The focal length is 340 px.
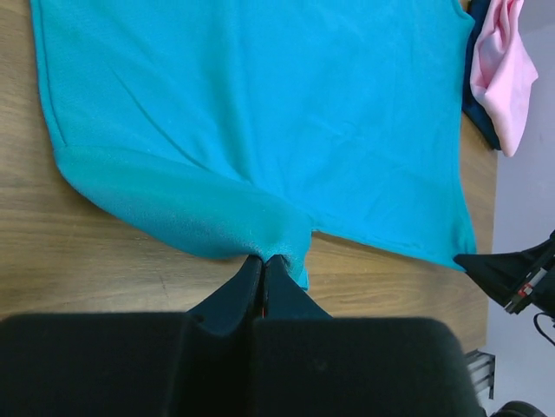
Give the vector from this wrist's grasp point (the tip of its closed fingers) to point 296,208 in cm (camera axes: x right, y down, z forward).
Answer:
(2.0, -2.2, 13.6)

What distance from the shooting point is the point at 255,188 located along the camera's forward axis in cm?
24.8

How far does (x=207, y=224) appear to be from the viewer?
7.57 inches

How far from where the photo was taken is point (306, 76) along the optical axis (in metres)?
0.303

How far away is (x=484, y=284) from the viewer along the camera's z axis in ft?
1.507

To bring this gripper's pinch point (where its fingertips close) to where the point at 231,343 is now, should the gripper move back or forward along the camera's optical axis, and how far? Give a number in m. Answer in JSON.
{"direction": "back", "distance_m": 0.100}

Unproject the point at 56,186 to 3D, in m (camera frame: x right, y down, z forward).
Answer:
(-0.115, -0.014, 0.174)

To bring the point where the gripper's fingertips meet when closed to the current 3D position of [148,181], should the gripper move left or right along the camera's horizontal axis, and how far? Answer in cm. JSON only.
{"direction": "left", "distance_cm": 6.7}

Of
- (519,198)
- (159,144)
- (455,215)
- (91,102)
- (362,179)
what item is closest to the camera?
(91,102)

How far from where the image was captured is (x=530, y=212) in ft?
2.351

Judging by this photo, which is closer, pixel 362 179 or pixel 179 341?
pixel 179 341

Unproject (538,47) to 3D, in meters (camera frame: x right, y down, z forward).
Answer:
(0.589, -0.376, 0.766)

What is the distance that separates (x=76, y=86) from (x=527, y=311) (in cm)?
84.6

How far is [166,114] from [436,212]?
1.395 ft

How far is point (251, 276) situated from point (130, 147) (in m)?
0.127

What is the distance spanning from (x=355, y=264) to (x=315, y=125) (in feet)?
0.508

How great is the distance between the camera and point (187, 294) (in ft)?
0.747

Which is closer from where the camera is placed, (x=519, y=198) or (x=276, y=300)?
(x=276, y=300)

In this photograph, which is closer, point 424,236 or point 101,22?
point 101,22

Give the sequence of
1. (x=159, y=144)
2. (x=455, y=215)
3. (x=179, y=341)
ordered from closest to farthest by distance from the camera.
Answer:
(x=179, y=341), (x=159, y=144), (x=455, y=215)

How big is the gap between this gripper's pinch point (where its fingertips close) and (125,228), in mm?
98

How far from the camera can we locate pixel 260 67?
10.47 inches

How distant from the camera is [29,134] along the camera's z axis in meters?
0.165

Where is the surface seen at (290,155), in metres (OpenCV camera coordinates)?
(0.010, -0.048, 0.290)

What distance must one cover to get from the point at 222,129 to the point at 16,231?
0.431 feet

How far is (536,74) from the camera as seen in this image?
712 millimetres

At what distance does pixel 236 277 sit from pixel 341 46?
1.001ft
